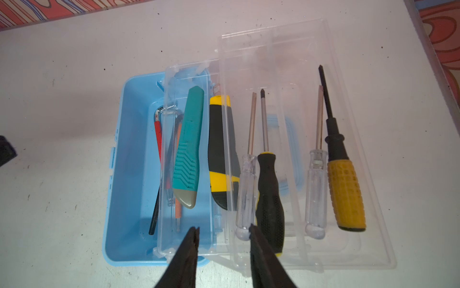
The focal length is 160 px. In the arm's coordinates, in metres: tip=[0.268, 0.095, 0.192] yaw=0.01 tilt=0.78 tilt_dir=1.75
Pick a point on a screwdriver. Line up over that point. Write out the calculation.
Screwdriver: at (344, 185)
Where the gripper would land: (237, 210)
Offset right in the picture ≈ 0.099 m
Offset up in the picture ≈ 0.027 m
Picture right, in the arm's axes = (cos(yaw), sin(yaw)) = (cos(0.01), sin(0.01)) = (1.000, 0.010)
Picture up, in the arm's axes = (-sin(yaw), cos(yaw)) = (-0.010, 1.000)
Move = offset right * picture right + offset up * picture up = 0.099 * (1.000, 0.010) + 0.027 * (-0.010, 1.000) = (0.099, 0.028) m
Target = tip + move = (0.268, 0.095) + (0.099, 0.028) = (0.367, 0.123) m
Length of the move = sqrt(0.099^2 + 0.028^2) = 0.103 m
Lined up already (within 0.02 m)? 0.103 >= 0.02, so no
